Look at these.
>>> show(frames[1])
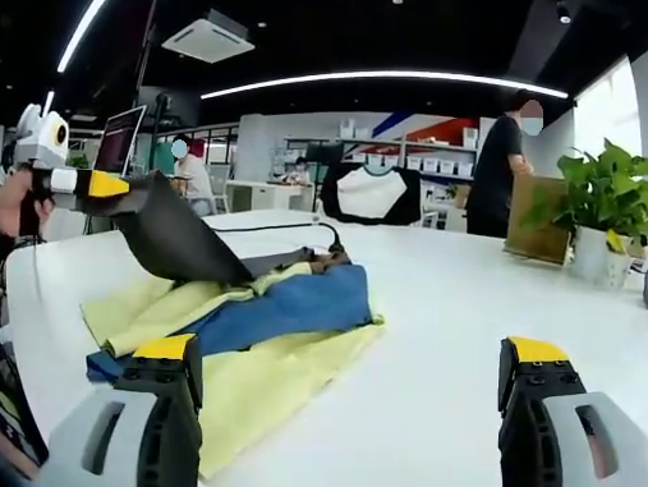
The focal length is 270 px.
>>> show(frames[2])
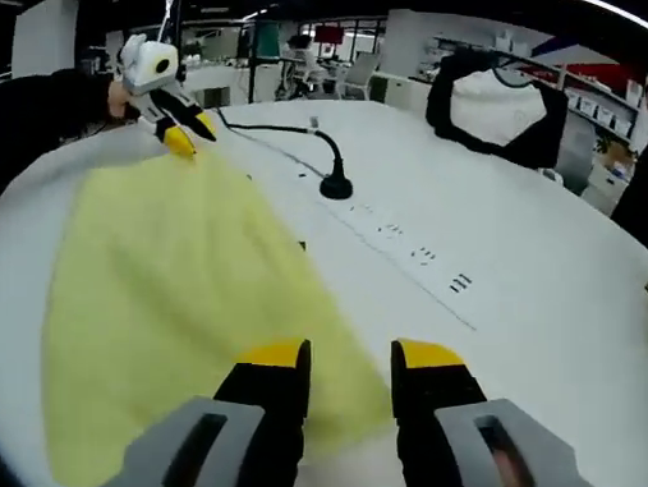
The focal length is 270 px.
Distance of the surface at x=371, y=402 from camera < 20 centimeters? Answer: yes
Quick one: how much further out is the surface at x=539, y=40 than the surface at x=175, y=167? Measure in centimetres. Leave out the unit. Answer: 213.2
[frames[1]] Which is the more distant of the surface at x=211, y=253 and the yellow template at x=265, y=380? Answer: surface at x=211, y=253
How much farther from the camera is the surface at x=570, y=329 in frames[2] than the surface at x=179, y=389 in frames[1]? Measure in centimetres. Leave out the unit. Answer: 9.9
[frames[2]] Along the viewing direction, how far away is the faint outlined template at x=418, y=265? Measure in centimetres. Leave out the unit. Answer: 22.1
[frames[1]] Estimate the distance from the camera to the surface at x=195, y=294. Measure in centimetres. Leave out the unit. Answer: 28.6
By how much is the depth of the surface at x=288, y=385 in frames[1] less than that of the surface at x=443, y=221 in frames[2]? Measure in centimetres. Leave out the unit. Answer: 9.6
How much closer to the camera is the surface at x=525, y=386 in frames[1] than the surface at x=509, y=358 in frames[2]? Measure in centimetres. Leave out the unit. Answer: 8.7
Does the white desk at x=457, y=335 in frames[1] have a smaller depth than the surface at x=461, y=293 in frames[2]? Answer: no
